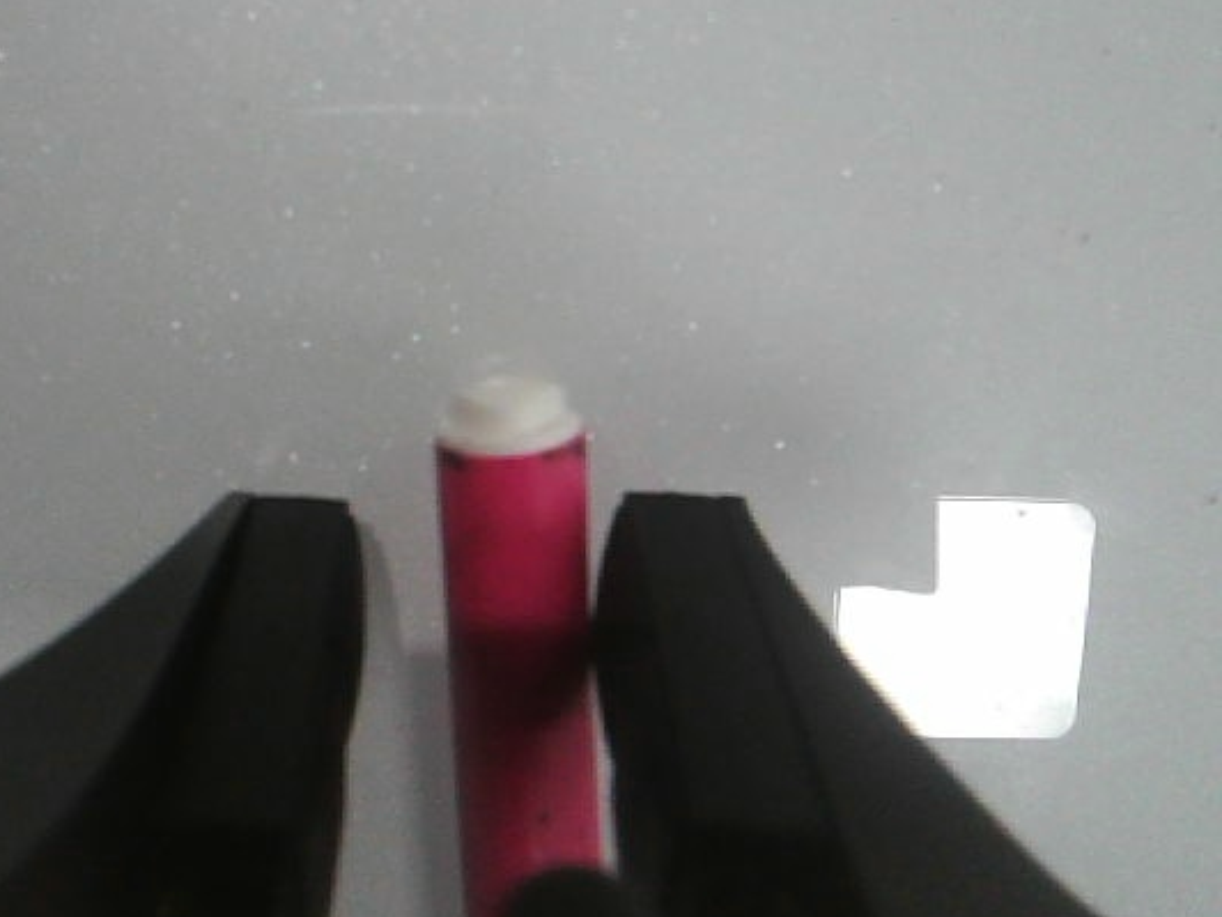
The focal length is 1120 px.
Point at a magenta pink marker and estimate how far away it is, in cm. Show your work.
Position in the image: (515, 587)
Edge pixels: (449, 654), (589, 648)
Apparent size = √((589 - 449)² + (654 - 648)²) = 140 px
True size ≈ 1.4 cm
Distance from the camera = focal length × true size / apparent size = 1120 × 1.4 / 140 = 11.2 cm
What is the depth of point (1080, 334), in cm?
12.2
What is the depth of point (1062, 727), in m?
0.13
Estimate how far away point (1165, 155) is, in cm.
11.9
